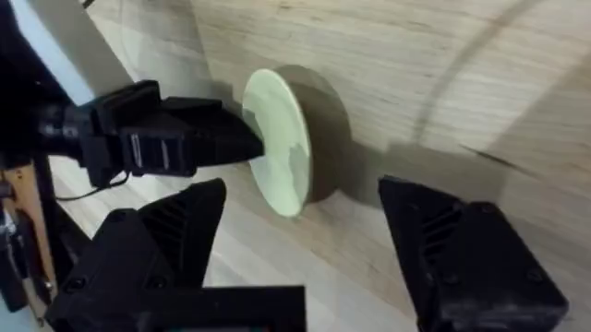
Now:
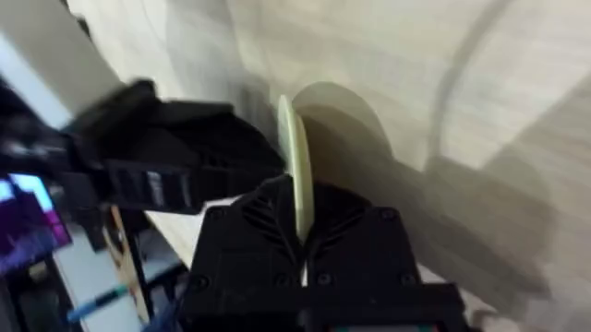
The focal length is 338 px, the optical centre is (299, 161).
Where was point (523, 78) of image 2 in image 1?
[394, 87]
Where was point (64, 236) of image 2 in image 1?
out of view
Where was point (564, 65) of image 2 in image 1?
[413, 78]
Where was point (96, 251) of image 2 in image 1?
[11, 308]
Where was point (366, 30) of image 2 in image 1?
[304, 60]
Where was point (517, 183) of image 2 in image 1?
[398, 152]
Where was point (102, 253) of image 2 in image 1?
[19, 310]
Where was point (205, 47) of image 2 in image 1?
[177, 74]
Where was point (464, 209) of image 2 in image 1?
[371, 176]
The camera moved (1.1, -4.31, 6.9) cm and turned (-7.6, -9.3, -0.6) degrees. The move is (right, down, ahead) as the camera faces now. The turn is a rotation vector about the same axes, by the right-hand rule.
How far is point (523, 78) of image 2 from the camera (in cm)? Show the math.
Same point in image 1: (394, 87)
Lens distortion: small
Corrected for the turn = (394, 87) rotated by (7.6, 9.3, 0.6) degrees = (463, 33)
Parallax in x = 463 - 523 = -60 px
Pixels from centre = 463 - 299 = 164 px
Depth = (focal length * move right - pixels from centre * move ahead) / parallax = (338 * 1.1 - 164 * 6.9) / (-60) = (371.8 - 1131.6) / (-60) = -759.8 / (-60) = 12.7 cm
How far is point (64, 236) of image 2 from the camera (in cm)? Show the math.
Same point in image 1: out of view, so can't triangulate
Depth ≈ 186.0 cm
